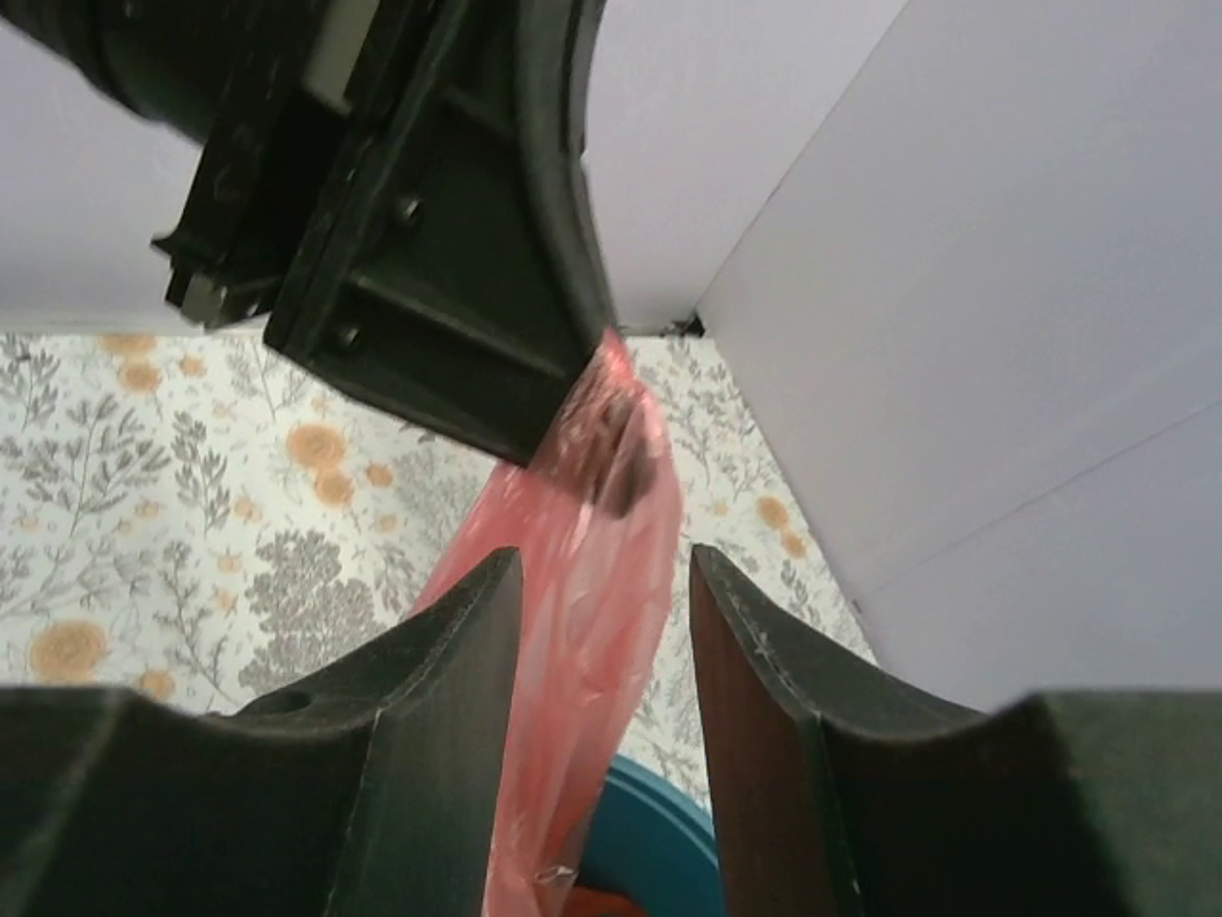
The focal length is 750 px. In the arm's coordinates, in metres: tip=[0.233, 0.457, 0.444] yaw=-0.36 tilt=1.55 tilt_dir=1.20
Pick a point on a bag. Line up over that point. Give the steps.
Bag: at (592, 516)
Spot straight below the gripper: (559, 618)
Error right in the image ≈ 0.001 m
Error up in the image ≈ 0.017 m
Image right, in the arm's axes = (cos(yaw), sin(yaw)) = (cos(-0.36), sin(-0.36)) = (0.936, -0.352)
Image up, in the arm's axes = (-sin(yaw), cos(yaw)) = (0.352, 0.936)
Move = error right × image right + error up × image up = 0.001 × (0.936, -0.352) + 0.017 × (0.352, 0.936) = (0.007, 0.016) m
Goal = tip + move = (0.233, 0.457) + (0.007, 0.016) = (0.240, 0.473) m
Distance to move = √(0.007² + 0.016²) = 0.017 m
Lined up before the move (within 0.02 m)? 0.017 < 0.02, so yes
